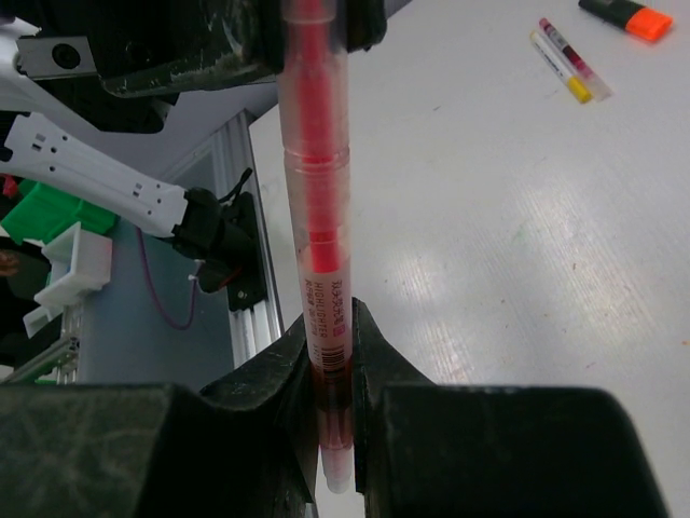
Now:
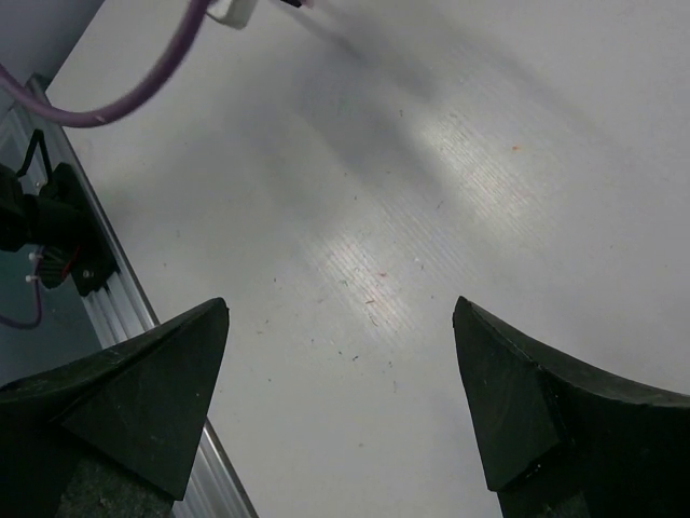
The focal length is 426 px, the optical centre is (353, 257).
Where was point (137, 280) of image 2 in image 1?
[281, 317]
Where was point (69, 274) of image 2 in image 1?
[225, 287]
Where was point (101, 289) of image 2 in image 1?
[247, 310]
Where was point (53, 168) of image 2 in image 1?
[239, 194]
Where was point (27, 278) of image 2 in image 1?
[189, 277]
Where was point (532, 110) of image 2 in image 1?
out of view
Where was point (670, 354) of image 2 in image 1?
out of view
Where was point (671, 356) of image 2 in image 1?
out of view
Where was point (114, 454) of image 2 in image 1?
on the gripper
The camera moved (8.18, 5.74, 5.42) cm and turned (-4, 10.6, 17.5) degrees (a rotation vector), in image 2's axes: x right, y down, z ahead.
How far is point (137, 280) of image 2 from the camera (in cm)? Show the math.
In image 1: (281, 317)
Lens distortion: small
With the camera's turn undone = (281, 317) rotated by (4, -10.6, -17.5) degrees = (217, 321)
Shift in x = 217 − 137 = 80 px
Pixels from centre = 217 − 353 = -136 px
Depth = (focal length × move right − pixels from centre × move ahead) ÷ shift = (426 × 8.18 − (-136) × 5.42) ÷ 80 = (3484.68 − (-737.12)) ÷ 80 = 4221.8 ÷ 80 = 52.8 cm
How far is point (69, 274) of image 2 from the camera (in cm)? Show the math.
In image 1: (225, 287)
Lens distortion: small
With the camera's turn undone = (225, 287) rotated by (4, -10.6, -17.5) degrees = (147, 311)
Shift in x = 147 − 69 = 78 px
Pixels from centre = 147 − 353 = -206 px
Depth = (focal length × move right − pixels from centre × move ahead) ÷ shift = (426 × 8.18 − (-206) × 5.42) ÷ 78 = (3484.68 − (-1116.52)) ÷ 78 = 4601.2 ÷ 78 = 59.0 cm
